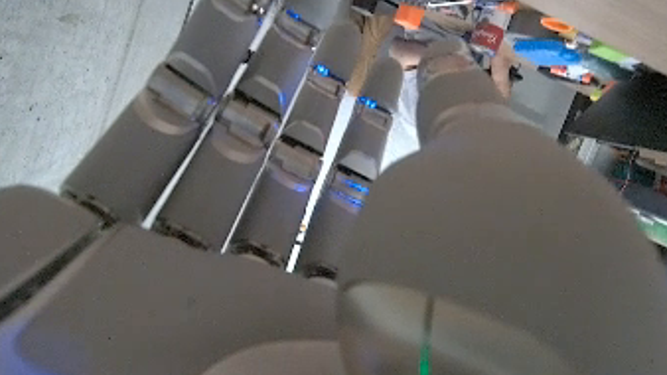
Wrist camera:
What's farther from the viewpoint: pixel 462,24 or pixel 545,95? Reply in plain English.
Answer: Depth comparison of pixel 462,24 and pixel 545,95: the farther is pixel 545,95.
Depth to pixel 0,83, please. Reply in plain English.
Answer: Measured from the camera, pixel 0,83 is 77 centimeters away.
Estimate how far from the lens pixel 85,125 is. Reply in plain English.
Answer: Looking through the camera, pixel 85,125 is about 128 centimeters away.
Please verify whether the lens is less than 260 centimeters from pixel 74,125. (yes/no)
Answer: yes
From the camera, how far is pixel 48,174? Reply in plain English.
Answer: From the viewpoint of this photo, pixel 48,174 is 113 centimeters away.
In this photo, does pixel 87,89 lie less than 200 centimeters from the point the shot was taken from? (yes/no)
Answer: yes
